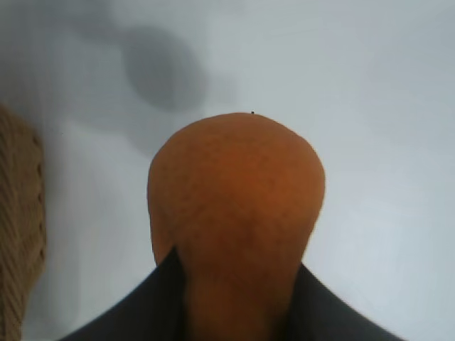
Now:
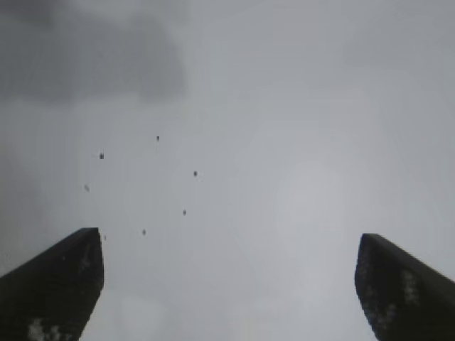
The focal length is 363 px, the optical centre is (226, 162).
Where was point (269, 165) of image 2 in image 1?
[373, 164]
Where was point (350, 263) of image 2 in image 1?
out of view
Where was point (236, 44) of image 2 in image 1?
[344, 30]
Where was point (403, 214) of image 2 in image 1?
out of view
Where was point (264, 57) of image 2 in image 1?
[374, 45]
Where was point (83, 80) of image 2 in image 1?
[185, 68]
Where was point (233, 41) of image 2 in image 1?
[341, 27]
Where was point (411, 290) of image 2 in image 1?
on the gripper
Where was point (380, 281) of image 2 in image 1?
on the gripper
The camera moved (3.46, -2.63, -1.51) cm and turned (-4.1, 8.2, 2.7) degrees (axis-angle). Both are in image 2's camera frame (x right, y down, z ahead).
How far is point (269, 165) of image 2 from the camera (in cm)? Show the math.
Match in image 1: (373, 164)
Lens distortion: small
Corrected for the turn = (373, 164) rotated by (4.1, -8.2, -2.7) degrees = (315, 133)
Parallax in x = 315 − 269 = 46 px
Pixels from centre = 315 − 226 = 89 px
Depth = (focal length × move right − pixels from centre × move ahead) / parallax = (363 × 3.46 − 89 × (-1.51)) / 46 = (1255.98 − (-134.39)) / 46 = 1390.37 / 46 = 30.2 cm
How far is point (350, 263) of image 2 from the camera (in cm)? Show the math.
Match in image 1: out of view, so can't triangulate
Estimated depth ≈ 33.3 cm
